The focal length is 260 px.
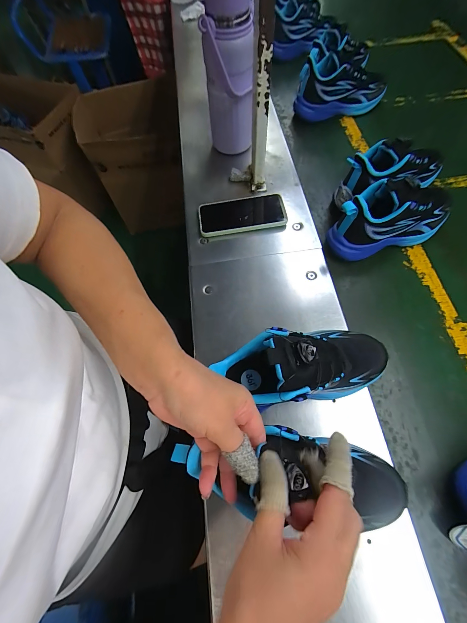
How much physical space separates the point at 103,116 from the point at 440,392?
1.48 meters

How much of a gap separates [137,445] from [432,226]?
1.873 feet

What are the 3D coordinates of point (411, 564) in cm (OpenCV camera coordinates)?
(19.8, 28.0, 29.2)

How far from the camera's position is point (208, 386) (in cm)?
20.6

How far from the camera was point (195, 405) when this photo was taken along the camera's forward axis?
0.20 meters

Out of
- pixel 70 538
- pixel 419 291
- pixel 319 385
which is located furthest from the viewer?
pixel 419 291

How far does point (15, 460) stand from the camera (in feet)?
0.47

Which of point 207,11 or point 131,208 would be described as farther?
point 131,208

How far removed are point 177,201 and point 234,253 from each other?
83.7cm

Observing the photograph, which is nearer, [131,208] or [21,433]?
[21,433]

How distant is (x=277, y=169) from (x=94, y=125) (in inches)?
40.49

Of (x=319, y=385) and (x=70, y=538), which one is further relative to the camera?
(x=319, y=385)

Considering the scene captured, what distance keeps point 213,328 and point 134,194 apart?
1.00m

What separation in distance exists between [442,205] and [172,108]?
96.1cm

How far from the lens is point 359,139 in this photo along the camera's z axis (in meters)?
0.62

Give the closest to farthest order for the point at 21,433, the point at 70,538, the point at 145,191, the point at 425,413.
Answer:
the point at 21,433 < the point at 70,538 < the point at 425,413 < the point at 145,191

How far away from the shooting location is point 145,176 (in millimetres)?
1026

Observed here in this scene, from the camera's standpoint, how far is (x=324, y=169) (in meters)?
0.58

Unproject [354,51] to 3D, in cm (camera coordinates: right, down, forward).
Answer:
(29.9, -64.1, 65.0)

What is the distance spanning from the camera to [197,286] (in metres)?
0.45

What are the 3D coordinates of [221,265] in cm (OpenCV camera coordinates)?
(-2.1, -8.3, 46.8)

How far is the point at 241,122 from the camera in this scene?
0.55m

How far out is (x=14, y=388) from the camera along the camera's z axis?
0.15 meters
